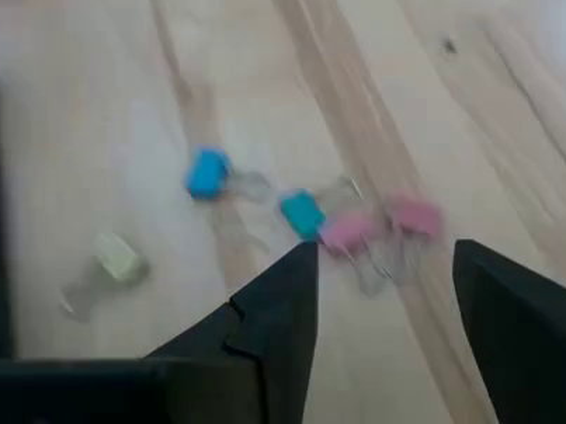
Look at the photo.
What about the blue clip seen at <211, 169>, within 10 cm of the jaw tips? Yes
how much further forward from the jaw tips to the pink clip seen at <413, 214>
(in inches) 1.6 in
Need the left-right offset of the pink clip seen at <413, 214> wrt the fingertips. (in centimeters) 1.4 cm to the right
